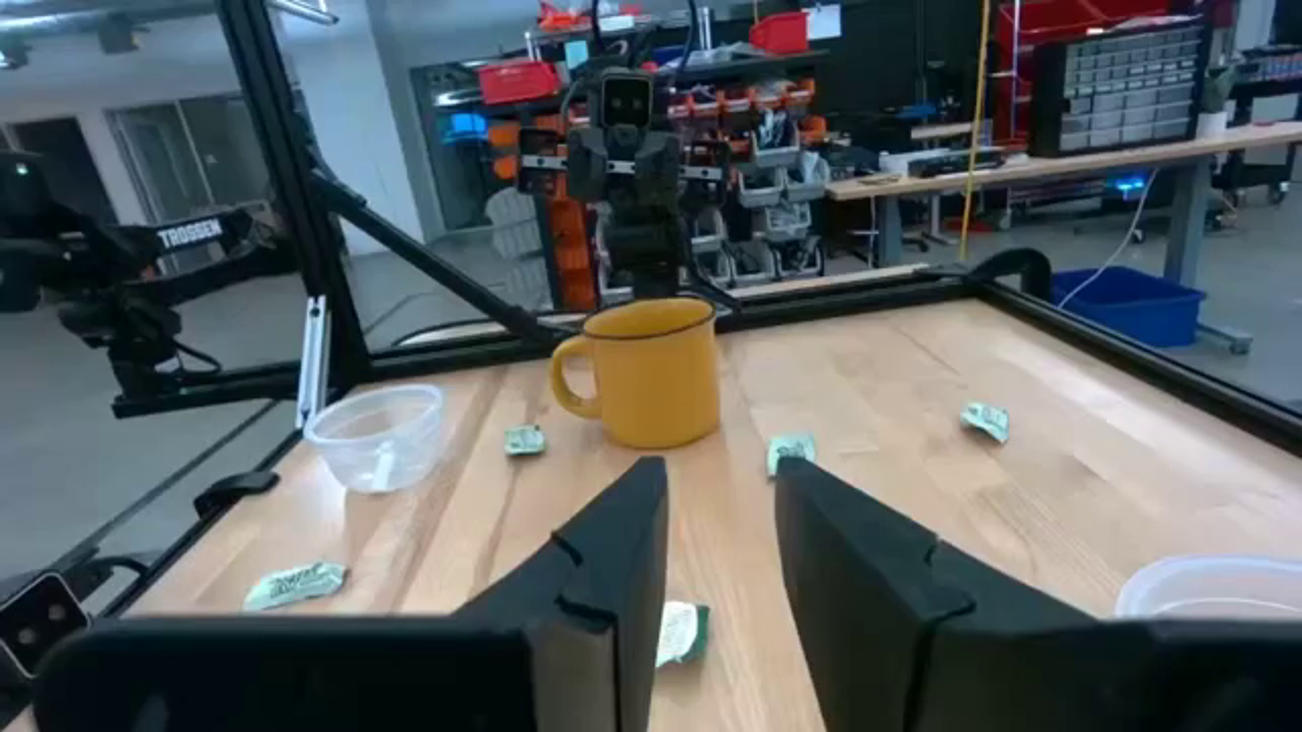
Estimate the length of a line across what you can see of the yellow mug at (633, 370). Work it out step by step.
True span ≈ 11.8 cm
Opposite edges: (628, 303), (639, 445)
Span in the image = √((639 - 628)² + (445 - 303)²) = 142 px
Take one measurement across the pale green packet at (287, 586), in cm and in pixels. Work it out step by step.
True span ≈ 5.9 cm
Opposite edges: (246, 596), (345, 573)
Span in the image = √((345 - 246)² + (596 - 573)²) = 102 px
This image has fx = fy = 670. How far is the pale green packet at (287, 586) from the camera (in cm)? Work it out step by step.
Depth = focal length × true span / span in the image = 670 × 5.9 / 102 = 38.8 cm
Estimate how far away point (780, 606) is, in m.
0.34
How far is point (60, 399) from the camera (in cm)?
344.1
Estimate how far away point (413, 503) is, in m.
0.48
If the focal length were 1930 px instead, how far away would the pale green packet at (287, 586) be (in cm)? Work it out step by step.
Depth = focal length × true span / span in the image = 1930 × 5.9 / 102 = 111.6 cm
